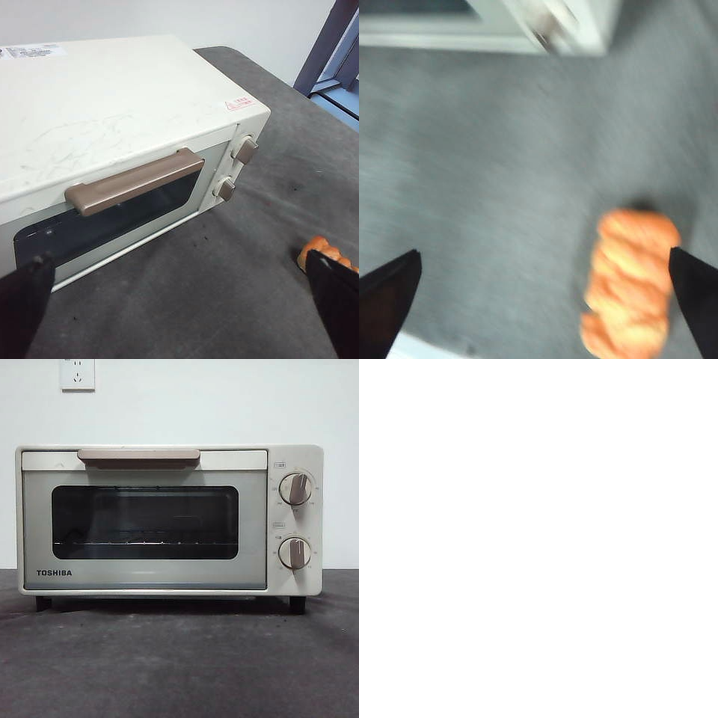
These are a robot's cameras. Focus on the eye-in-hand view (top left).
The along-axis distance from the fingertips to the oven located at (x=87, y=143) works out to 184 millimetres.
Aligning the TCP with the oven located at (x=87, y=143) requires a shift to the left.
